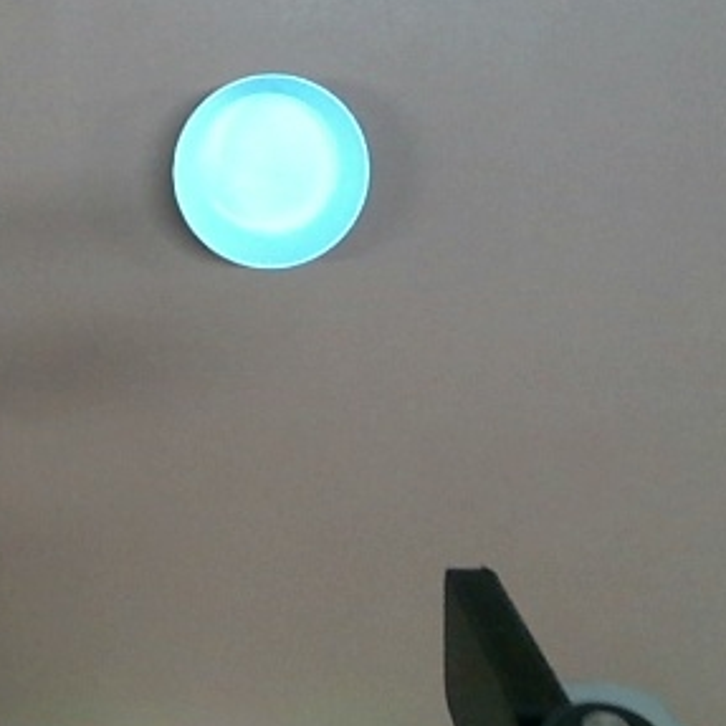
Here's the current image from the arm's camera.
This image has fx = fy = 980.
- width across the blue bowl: 12.5cm.
